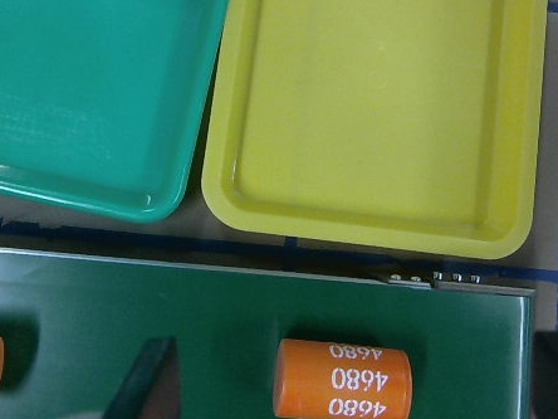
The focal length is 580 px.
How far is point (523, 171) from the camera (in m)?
0.47
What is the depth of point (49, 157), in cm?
43.7
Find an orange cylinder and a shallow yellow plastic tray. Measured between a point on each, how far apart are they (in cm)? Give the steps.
Orange cylinder: pixel (326, 381), depth ≈ 35.4 cm
Shallow yellow plastic tray: pixel (376, 113), depth ≈ 48.2 cm
Difference across the image ≈ 17.3 cm
Depth difference = 48.2 − 35.4 = 12.8 cm
Total distance = √(difference across the image² + depth difference²) = √(17.3² + 12.8²) = 21.5 cm
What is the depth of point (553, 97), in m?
0.51
